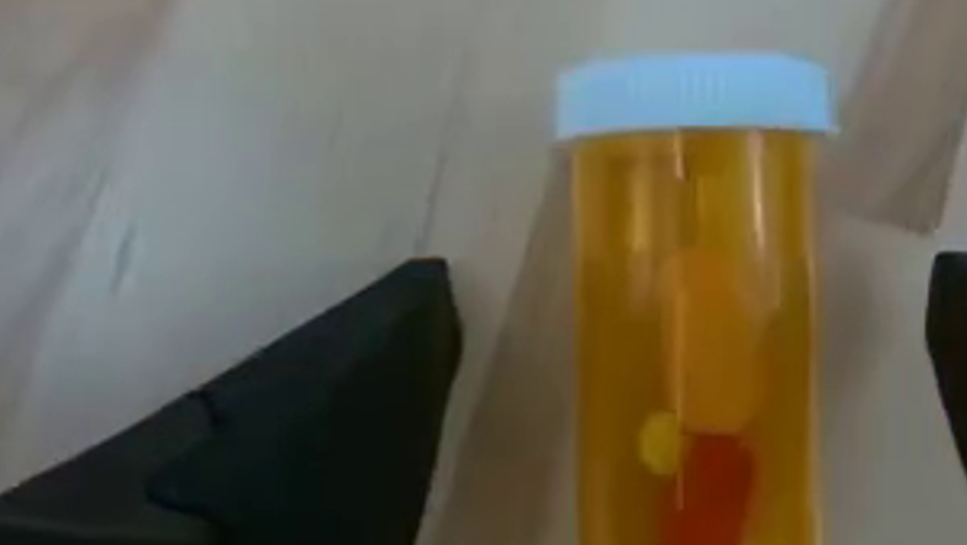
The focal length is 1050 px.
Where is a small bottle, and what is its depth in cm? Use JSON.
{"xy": [691, 130], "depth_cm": 8.9}
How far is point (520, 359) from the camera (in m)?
0.100
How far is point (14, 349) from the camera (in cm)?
9.7
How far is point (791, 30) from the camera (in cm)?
10.8
